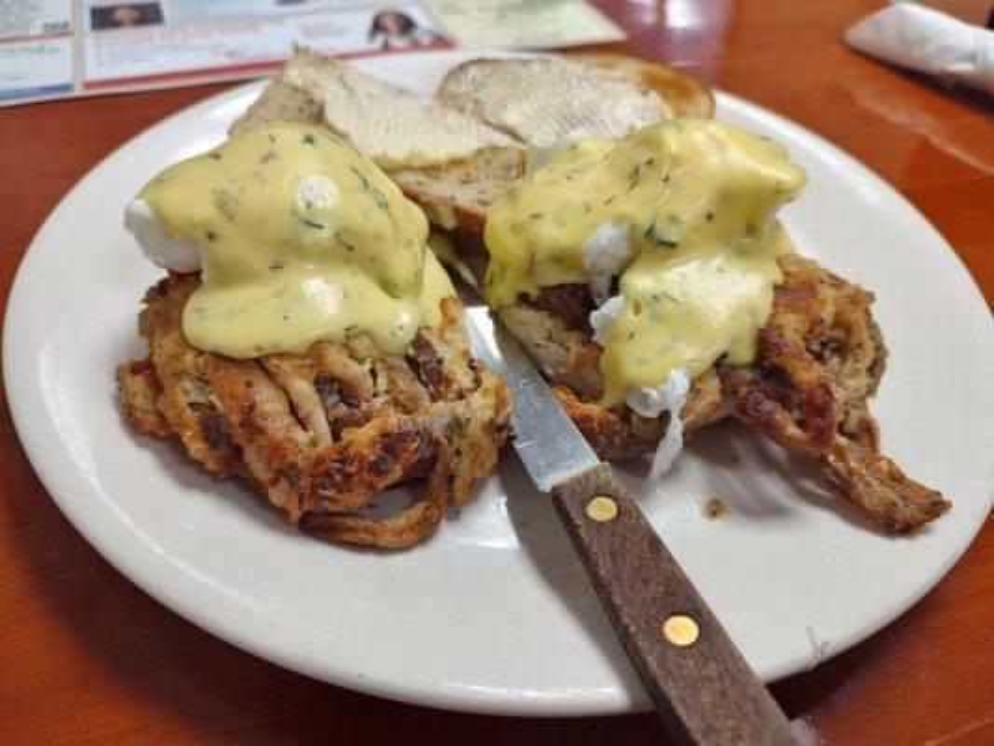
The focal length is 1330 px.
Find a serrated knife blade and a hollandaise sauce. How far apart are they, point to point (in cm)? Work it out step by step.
Serrated knife blade: pixel (532, 407), depth ~ 31.4 cm
Hollandaise sauce: pixel (672, 243), depth ~ 31.3 cm
Difference across the image ~ 5.1 cm
Depth difference = 31.4 - 31.3 = 0.1 cm
Total distance = sqrt(difference across the image**2 + depth difference**2) = sqrt(5.1**2 + 0.1**2) = 5.1 cm
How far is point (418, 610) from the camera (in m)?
0.278
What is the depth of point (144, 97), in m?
0.470
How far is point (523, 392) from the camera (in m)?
0.320
